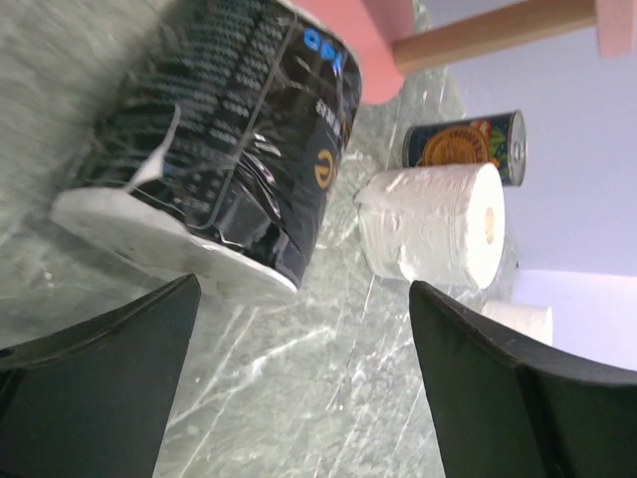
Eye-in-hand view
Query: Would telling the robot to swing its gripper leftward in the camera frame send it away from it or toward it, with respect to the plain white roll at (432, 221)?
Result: away from it
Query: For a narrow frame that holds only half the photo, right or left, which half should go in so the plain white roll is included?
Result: right
